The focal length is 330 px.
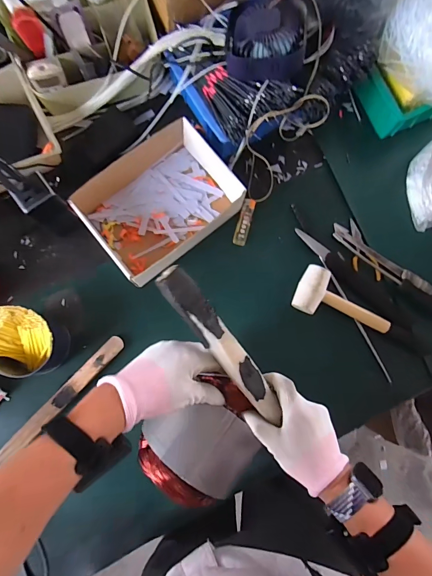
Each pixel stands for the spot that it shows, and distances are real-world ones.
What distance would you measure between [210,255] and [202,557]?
451mm

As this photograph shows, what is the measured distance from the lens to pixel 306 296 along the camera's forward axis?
56.8 centimetres

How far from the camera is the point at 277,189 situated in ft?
2.08

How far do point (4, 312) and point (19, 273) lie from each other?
13.6 cm

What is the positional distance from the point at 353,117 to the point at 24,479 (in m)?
0.79

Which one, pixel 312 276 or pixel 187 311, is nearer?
pixel 187 311

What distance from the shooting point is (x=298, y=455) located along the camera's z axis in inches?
15.06

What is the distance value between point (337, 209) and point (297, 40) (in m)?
0.28

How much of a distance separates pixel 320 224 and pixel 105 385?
47.5 cm

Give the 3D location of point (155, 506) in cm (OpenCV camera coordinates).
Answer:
(-11.1, 40.0, 59.9)

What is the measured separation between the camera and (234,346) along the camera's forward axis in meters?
0.40

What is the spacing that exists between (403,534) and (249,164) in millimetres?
589

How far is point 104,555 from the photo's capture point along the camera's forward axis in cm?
53.9

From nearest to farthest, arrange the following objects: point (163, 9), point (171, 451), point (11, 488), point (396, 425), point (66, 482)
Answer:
1. point (11, 488)
2. point (66, 482)
3. point (171, 451)
4. point (163, 9)
5. point (396, 425)

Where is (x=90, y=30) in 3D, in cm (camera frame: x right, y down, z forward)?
(-21.3, -43.8, 57.4)

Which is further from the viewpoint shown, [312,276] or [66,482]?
[312,276]

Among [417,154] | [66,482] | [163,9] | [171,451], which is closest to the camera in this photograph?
[66,482]

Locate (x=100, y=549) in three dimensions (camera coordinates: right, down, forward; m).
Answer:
(-0.188, 0.424, 0.531)

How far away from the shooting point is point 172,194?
615 millimetres

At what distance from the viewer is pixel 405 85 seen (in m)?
0.58

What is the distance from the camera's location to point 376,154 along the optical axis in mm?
701

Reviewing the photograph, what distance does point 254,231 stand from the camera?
2.018 feet

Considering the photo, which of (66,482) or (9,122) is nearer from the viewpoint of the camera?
(66,482)
